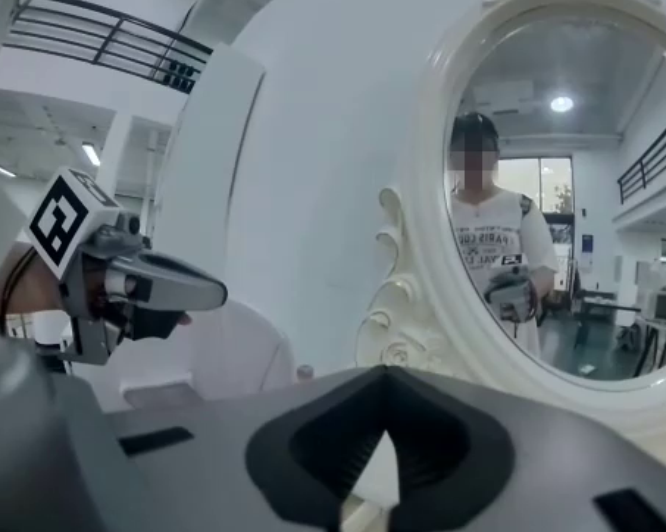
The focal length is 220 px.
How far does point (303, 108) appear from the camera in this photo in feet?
1.812

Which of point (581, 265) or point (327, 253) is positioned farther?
point (327, 253)

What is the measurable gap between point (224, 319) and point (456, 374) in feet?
2.341

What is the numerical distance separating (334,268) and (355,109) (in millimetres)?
338

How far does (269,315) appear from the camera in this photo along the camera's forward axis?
0.594 metres

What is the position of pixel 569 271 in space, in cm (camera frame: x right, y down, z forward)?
(26.4, 0.9, 16.1)

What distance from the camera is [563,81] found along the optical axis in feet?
0.460

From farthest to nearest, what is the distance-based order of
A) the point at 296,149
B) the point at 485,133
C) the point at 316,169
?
the point at 296,149, the point at 316,169, the point at 485,133

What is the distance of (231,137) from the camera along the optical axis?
2.662 ft

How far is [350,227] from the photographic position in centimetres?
40.5

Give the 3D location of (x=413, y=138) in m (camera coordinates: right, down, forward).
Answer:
(0.102, -0.172, 0.257)

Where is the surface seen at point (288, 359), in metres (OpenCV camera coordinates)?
(-0.109, 0.219, 0.517)

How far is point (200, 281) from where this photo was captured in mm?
201

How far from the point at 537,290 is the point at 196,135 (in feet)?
3.457

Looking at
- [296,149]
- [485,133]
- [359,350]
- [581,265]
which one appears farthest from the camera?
[296,149]

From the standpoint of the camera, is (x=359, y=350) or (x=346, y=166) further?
(x=346, y=166)

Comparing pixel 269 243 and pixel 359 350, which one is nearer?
pixel 359 350

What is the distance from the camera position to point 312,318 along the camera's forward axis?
469 millimetres

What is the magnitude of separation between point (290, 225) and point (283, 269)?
0.109 metres

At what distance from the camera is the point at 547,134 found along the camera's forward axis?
17.1cm

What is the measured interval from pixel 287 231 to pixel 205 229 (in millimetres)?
447

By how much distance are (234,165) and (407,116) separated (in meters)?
0.750

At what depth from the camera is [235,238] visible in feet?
2.572
